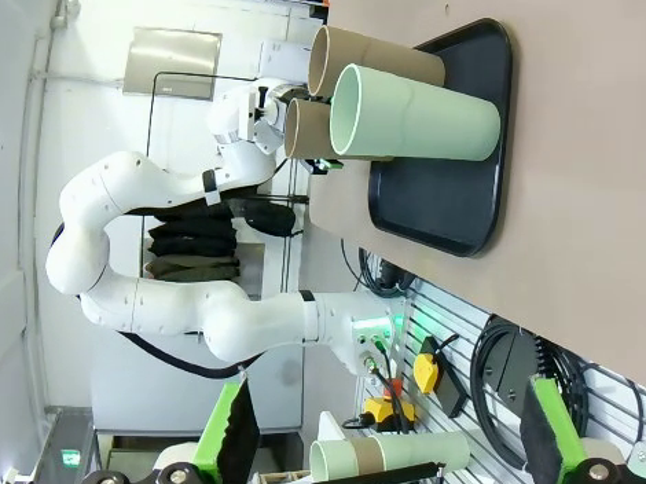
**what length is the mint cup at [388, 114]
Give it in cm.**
17 centimeters.

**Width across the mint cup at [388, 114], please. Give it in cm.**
7 centimeters.

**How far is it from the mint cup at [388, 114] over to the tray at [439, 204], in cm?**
20 centimeters.

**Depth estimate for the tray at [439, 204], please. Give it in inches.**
24 inches.

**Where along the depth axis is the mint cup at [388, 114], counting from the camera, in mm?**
434 millimeters.

